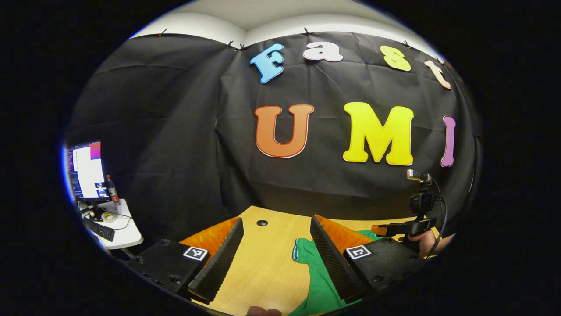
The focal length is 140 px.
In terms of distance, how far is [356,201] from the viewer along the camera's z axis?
56.6cm

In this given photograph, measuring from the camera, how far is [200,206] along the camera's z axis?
27.08 inches

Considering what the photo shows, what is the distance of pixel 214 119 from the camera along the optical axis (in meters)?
0.728

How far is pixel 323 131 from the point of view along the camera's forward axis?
604 mm

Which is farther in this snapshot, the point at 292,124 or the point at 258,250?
the point at 292,124

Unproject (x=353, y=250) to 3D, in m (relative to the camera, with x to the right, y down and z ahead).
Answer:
(0.049, 0.067, 0.064)

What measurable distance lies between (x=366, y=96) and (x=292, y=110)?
37.3 cm

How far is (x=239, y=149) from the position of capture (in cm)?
73.7

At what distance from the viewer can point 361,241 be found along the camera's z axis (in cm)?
7.9

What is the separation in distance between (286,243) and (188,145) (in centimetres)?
69.1

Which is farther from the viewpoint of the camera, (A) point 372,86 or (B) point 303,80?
(B) point 303,80

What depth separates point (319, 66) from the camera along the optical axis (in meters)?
0.556

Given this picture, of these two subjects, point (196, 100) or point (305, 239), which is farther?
point (196, 100)

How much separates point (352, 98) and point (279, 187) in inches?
24.14

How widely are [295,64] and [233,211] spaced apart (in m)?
1.089

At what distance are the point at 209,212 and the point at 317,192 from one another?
650 mm

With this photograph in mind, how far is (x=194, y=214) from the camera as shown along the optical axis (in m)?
0.651

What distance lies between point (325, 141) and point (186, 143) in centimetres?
69.0

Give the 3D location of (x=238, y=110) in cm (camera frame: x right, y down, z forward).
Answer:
(-22.9, -31.7, 71.4)

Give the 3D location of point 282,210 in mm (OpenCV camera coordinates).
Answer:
(18, 302, 719)

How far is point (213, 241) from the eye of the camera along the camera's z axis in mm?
88
